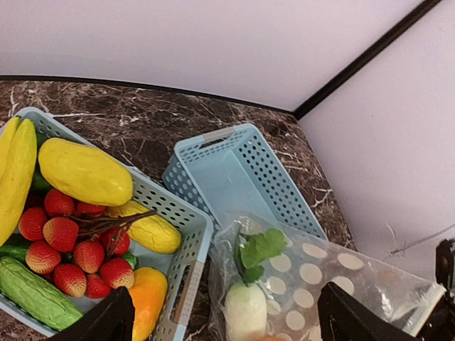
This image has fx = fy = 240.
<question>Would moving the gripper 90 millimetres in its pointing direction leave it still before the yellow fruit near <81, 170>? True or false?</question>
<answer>true</answer>
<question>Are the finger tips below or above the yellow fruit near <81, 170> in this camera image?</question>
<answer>The finger tips appear below the yellow fruit near <81, 170> in the camera image.</answer>
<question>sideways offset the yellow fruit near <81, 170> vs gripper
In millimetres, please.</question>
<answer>My estimate is 141 millimetres to the left.</answer>
